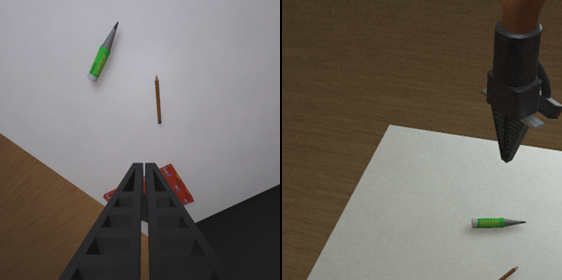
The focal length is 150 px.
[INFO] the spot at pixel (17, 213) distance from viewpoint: 148 cm
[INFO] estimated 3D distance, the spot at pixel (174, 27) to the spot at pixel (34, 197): 167 cm
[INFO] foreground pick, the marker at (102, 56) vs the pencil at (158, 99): The marker
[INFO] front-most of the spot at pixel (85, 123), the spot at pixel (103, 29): The spot at pixel (103, 29)
